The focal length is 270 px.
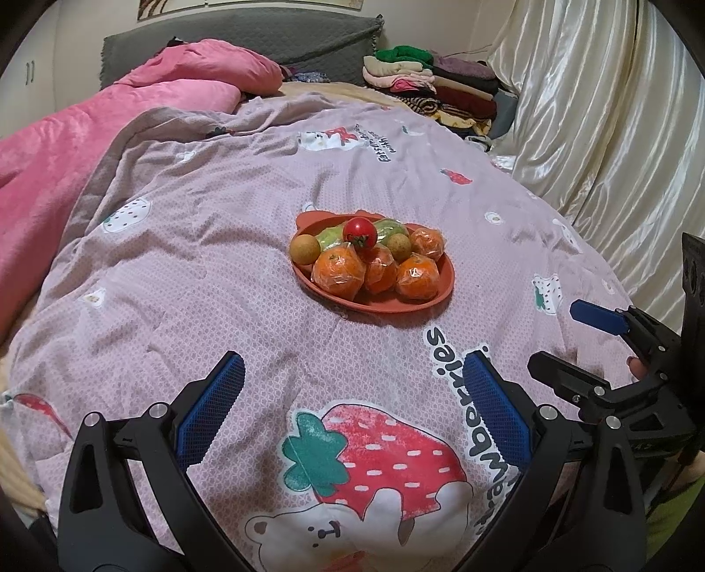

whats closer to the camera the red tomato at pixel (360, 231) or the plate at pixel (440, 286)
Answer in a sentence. The red tomato is closest.
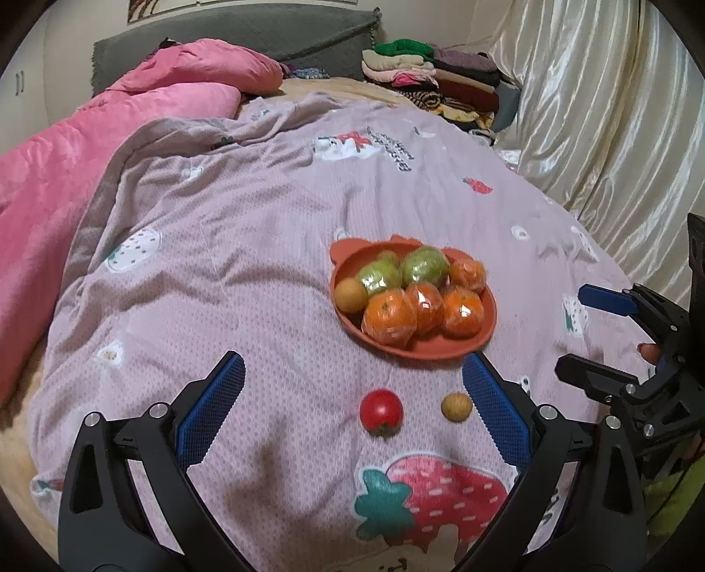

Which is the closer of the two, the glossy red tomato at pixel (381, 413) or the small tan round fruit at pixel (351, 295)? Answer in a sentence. I'd say the glossy red tomato.
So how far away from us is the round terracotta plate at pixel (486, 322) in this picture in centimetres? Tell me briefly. 22.5 cm from the camera.
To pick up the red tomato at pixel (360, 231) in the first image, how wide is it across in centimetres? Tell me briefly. Roughly 2.9 cm.
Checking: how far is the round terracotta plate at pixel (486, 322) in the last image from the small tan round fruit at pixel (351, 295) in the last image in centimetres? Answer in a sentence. It's about 13.0 cm.
